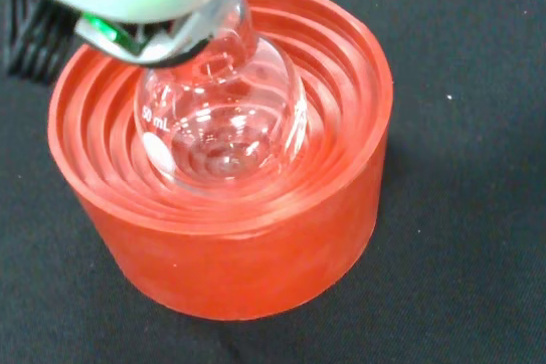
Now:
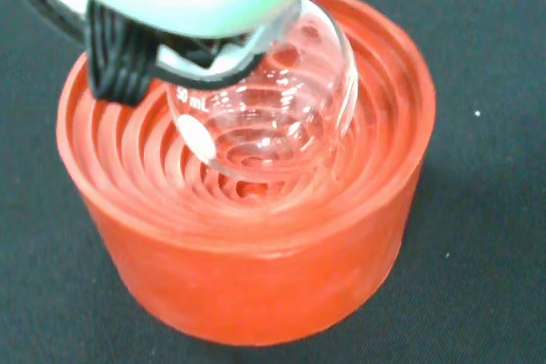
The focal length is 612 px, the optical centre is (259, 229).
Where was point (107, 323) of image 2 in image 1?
[104, 304]
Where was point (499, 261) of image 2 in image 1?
[466, 236]
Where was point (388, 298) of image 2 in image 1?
[363, 272]
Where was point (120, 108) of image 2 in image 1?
[106, 109]
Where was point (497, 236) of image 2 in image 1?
[465, 212]
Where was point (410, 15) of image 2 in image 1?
[388, 5]
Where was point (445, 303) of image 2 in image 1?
[416, 275]
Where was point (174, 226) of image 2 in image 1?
[155, 211]
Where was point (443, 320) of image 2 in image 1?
[413, 291]
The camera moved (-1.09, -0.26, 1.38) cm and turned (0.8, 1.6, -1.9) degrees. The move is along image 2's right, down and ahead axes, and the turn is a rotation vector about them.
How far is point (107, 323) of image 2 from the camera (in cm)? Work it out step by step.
Match in image 1: (104, 304)
Lens distortion: small
Corrected for the turn = (104, 304) rotated by (-0.8, -1.6, 1.9) degrees = (83, 308)
Disparity in x = 83 - 107 = -24 px
Pixels from centre = 83 - 259 = -176 px
Depth = (focal length * move right - pixels from centre * move ahead) / disparity = (612 * (-1.09) - (-176) * 1.38) / (-24) = (-667.08 - (-242.88)) / (-24) = -424.2 / (-24) = 17.7 cm
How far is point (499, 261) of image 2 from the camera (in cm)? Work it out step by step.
Match in image 1: (466, 236)
Lens distortion: small
Corrected for the turn = (466, 236) rotated by (-0.8, -1.6, 1.9) degrees = (447, 251)
Disparity in x = 447 - 499 = -52 px
Pixels from centre = 447 - 259 = 188 px
Depth = (focal length * move right - pixels from centre * move ahead) / disparity = (612 * (-1.09) - 188 * 1.38) / (-52) = (-667.08 - 259.44) / (-52) = -926.52 / (-52) = 17.8 cm
